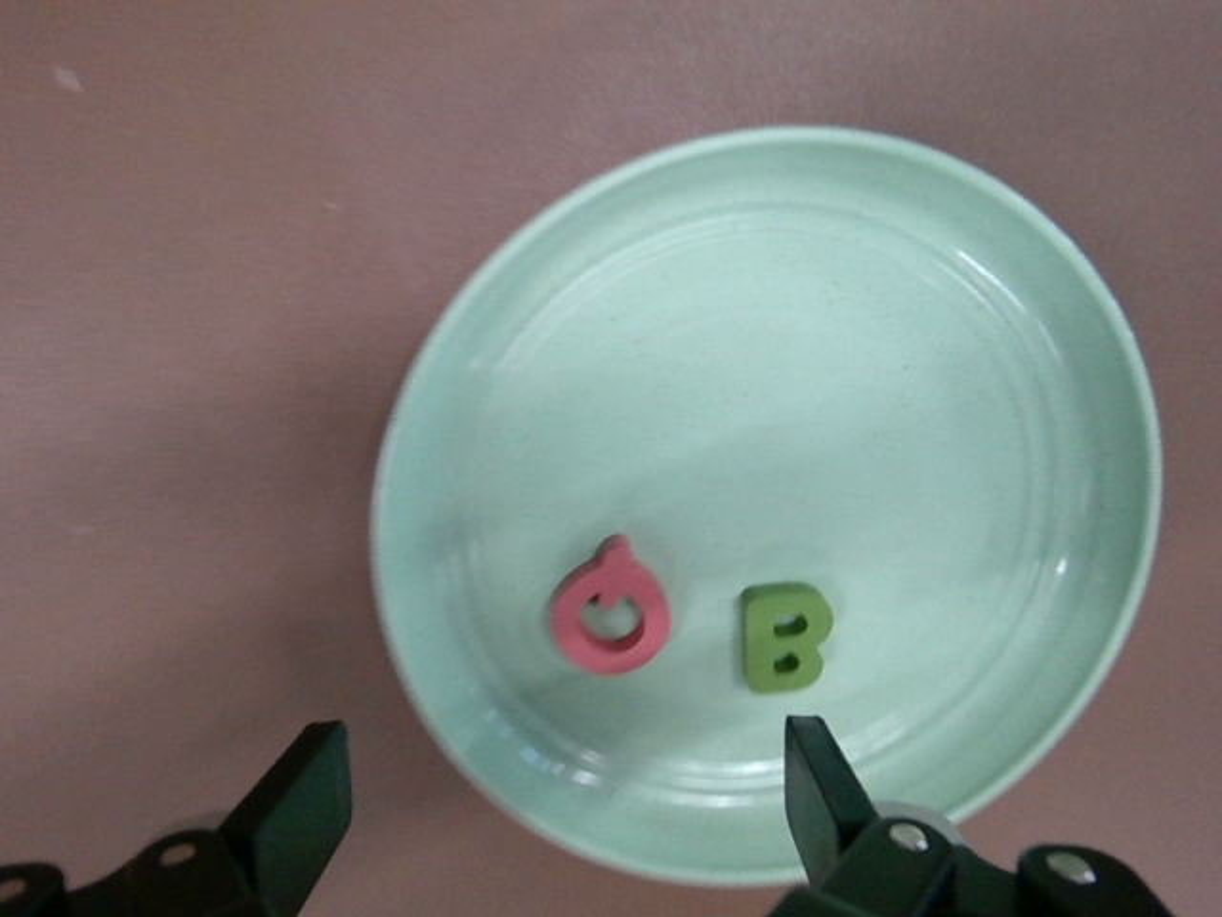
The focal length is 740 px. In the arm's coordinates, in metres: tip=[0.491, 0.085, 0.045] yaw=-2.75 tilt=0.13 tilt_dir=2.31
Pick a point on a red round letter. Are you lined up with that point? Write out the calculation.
Red round letter: pixel (611, 612)
Going straight down, the gripper lands at: (567, 642)
Error right in the picture ≈ 0.013 m
Error up in the picture ≈ 0.007 m
Picture right, in the arm's axes = (cos(yaw), sin(yaw)) = (cos(-2.75), sin(-2.75)) = (-0.924, -0.382)
Picture up, in the arm's axes = (-sin(yaw), cos(yaw)) = (0.382, -0.924)
Move = error right × picture right + error up × picture up = 0.013 × (-0.924, -0.382) + 0.007 × (0.382, -0.924) = (-0.009, -0.011) m
Target = tip + move = (0.491, 0.085) + (-0.009, -0.011) = (0.482, 0.074) m
Length of the move = √((-0.009)² + (-0.011)²) = 0.014 m
Lined up (within 0.02 m)? 0.014 < 0.02, so yes
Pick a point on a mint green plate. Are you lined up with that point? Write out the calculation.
Mint green plate: pixel (993, 342)
Going straight down, the gripper lands at: (567, 642)
Error right in the picture ≈ 0.115 m
Error up in the picture ≈ 0.079 m
Picture right, in the arm's axes = (cos(yaw), sin(yaw)) = (cos(-2.75), sin(-2.75)) = (-0.924, -0.382)
Picture up, in the arm's axes = (-sin(yaw), cos(yaw)) = (0.382, -0.924)
Move = error right × picture right + error up × picture up = 0.115 × (-0.924, -0.382) + 0.079 × (0.382, -0.924) = (-0.076, -0.117) m
Target = tip + move = (0.491, 0.085) + (-0.076, -0.117) = (0.415, -0.032) m
Length of the move = √((-0.076)² + (-0.117)²) = 0.140 m
Lined up (within 0.02 m)? 0.140 ≥ 0.02, so no
